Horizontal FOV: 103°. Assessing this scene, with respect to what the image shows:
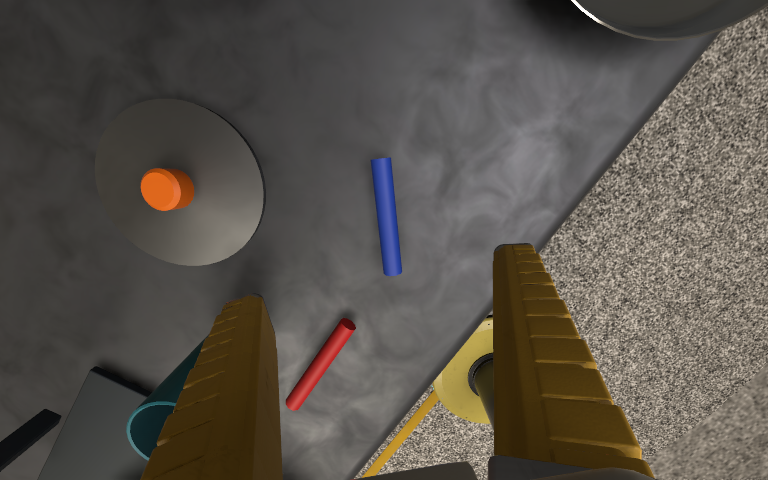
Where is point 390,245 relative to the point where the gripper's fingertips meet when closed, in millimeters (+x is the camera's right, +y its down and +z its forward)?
(9, -22, 174)

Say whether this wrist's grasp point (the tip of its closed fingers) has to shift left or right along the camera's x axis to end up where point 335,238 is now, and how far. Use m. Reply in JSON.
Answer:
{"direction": "left", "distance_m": 0.055}

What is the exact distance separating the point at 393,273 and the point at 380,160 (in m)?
0.125

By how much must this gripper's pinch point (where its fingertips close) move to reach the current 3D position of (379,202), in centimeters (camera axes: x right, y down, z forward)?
(-0.3, -6.9, 16.3)

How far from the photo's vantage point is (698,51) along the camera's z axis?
0.314 m

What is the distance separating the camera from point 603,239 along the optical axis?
4.100ft

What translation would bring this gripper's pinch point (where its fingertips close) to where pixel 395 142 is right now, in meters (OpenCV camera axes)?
(0.014, -0.134, 0.166)

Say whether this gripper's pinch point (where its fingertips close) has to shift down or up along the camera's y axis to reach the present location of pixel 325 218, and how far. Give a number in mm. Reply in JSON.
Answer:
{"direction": "up", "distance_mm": 53}

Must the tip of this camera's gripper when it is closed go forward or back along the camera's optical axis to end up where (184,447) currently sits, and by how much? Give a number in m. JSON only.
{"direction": "back", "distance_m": 0.096}

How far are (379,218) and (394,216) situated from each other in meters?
0.017

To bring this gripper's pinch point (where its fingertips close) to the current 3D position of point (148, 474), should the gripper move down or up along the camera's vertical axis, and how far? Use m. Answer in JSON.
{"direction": "down", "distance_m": 0.021}

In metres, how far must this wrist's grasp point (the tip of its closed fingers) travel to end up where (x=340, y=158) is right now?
0.212

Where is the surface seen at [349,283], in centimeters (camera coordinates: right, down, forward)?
(-4.2, 5.3, 37.4)

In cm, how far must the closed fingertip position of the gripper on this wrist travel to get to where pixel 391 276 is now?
20.7

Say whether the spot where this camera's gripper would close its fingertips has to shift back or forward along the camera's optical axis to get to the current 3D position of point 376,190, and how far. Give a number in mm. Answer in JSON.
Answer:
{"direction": "forward", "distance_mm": 161}

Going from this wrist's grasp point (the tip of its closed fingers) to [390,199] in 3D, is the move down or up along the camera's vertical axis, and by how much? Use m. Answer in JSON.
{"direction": "up", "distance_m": 0.072}

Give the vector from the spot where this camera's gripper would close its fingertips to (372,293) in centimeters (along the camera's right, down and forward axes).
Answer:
(-1.2, 3.8, 21.2)

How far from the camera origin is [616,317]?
1.343m

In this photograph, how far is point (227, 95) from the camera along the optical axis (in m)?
0.318

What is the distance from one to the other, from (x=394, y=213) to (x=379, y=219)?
1.8 cm
